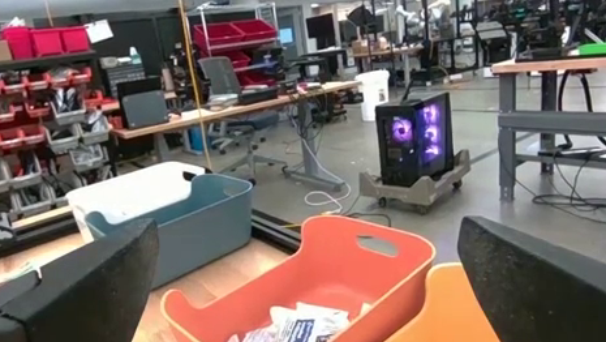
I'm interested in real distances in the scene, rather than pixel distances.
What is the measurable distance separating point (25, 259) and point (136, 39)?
338.8 cm

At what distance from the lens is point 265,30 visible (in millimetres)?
4041

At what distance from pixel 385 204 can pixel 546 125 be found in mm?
964

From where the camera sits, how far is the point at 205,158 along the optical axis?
3.814 m

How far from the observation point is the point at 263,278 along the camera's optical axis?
0.406 meters

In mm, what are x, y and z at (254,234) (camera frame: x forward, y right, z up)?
(596, -70, -89)

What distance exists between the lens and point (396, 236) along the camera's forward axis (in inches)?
15.44

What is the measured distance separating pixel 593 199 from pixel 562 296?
8.686ft

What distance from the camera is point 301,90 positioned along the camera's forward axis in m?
2.976

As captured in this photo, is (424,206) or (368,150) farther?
(368,150)

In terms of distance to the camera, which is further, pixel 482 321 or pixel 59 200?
pixel 59 200

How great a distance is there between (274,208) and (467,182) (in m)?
1.229

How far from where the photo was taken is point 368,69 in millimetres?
5032

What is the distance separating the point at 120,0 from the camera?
4.458m

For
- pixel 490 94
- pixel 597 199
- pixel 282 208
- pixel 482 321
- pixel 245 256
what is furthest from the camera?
pixel 490 94

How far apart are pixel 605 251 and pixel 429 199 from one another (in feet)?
2.547

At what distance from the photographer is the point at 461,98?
4704 mm

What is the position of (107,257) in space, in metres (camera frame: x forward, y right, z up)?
(0.078, -0.038, -0.017)

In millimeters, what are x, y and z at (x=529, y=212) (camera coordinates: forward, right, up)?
(2257, 1150, -208)

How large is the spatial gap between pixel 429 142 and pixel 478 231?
2.417 meters

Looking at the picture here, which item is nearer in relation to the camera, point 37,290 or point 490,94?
point 37,290

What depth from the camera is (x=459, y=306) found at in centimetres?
32.6

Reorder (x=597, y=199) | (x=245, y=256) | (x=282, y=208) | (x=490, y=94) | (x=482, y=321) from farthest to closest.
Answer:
(x=490, y=94), (x=282, y=208), (x=597, y=199), (x=245, y=256), (x=482, y=321)
